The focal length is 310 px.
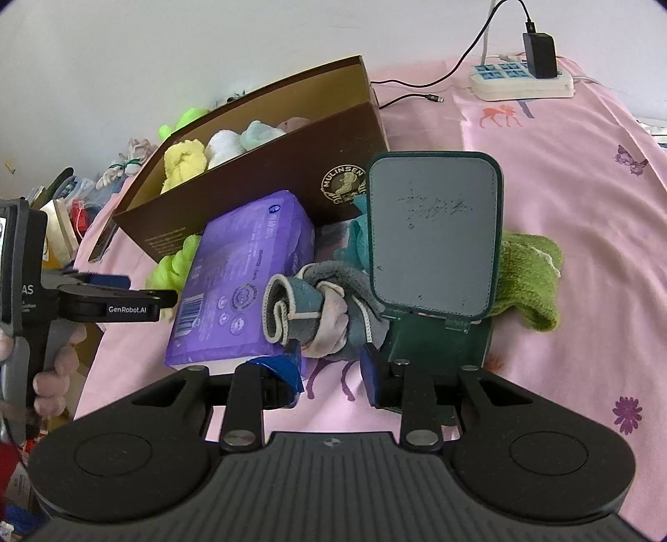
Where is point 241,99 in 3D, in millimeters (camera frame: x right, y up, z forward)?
(-132, 253, 391)

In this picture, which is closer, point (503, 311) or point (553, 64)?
point (503, 311)

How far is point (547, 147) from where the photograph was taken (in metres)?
0.271

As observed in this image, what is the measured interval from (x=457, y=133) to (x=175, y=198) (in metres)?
0.327

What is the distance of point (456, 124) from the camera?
1.129 ft

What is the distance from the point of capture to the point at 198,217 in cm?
29.1

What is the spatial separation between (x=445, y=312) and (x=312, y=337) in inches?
3.10

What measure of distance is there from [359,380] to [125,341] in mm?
315

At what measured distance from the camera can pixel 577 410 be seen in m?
0.134

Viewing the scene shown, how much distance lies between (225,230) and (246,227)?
2.6 cm

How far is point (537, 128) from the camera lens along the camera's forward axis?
11.66 inches

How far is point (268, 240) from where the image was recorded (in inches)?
9.24

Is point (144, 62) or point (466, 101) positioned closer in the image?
point (466, 101)

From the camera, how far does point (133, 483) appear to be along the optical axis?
0.120 feet

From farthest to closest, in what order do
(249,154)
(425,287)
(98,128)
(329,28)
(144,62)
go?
(98,128), (144,62), (329,28), (249,154), (425,287)

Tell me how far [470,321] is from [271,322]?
113 mm

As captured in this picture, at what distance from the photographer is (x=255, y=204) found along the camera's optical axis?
0.890 feet

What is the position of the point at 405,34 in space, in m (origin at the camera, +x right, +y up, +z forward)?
(0.148, 0.481, 0.479)

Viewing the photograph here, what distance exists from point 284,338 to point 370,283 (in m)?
0.058

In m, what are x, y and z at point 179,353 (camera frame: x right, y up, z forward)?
(-0.112, -0.060, 0.204)

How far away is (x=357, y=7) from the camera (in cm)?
44.5

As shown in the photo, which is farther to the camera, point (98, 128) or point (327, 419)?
point (98, 128)

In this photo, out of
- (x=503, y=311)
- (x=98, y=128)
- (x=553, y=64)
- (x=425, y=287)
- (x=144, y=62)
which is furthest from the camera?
(x=98, y=128)
